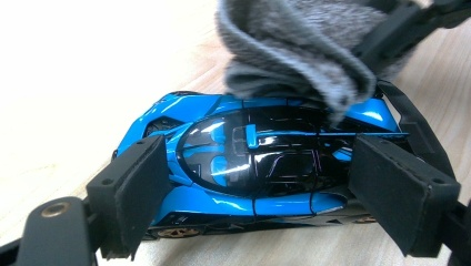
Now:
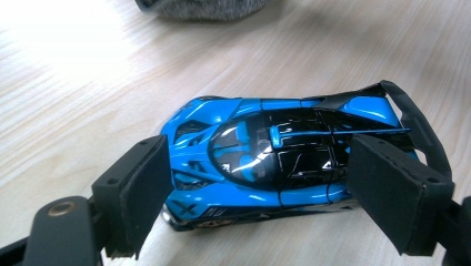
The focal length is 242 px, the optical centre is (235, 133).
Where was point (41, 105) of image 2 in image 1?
[6, 98]
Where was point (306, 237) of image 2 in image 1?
[287, 254]
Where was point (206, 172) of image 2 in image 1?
[172, 173]
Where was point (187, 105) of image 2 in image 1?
[161, 100]
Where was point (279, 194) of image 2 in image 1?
[253, 202]
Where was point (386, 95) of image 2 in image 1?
[382, 97]
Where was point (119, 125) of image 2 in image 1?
[89, 122]
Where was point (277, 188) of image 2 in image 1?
[251, 195]
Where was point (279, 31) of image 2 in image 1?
hidden
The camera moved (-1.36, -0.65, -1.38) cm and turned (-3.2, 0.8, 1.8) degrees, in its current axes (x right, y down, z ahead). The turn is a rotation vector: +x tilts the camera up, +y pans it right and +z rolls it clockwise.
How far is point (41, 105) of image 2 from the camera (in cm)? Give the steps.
Match in image 1: (6, 98)
Lens distortion: small
Corrected for the turn = (6, 98) rotated by (3.2, -0.8, -1.8) degrees = (-4, 91)
Disparity in x = -4 - 41 = -45 px
Pixels from centre = -4 - 235 = -239 px
Depth = (focal length * move right - pixels from centre * move ahead) / disparity = (242 * (-1.36) - (-239) * (-1.38)) / (-45) = (-329.12 - 329.82) / (-45) = -658.94 / (-45) = 14.6 cm
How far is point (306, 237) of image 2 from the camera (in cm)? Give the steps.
Match in image 1: (287, 254)
Lens distortion: small
Corrected for the turn = (287, 254) rotated by (3.2, -0.8, -1.8) degrees = (286, 236)
Disparity in x = 286 - 306 = -20 px
Pixels from centre = 286 - 235 = 51 px
Depth = (focal length * move right - pixels from centre * move ahead) / disparity = (242 * (-1.36) - 51 * (-1.38)) / (-20) = (-329.12 - (-70.38)) / (-20) = -258.74 / (-20) = 12.9 cm
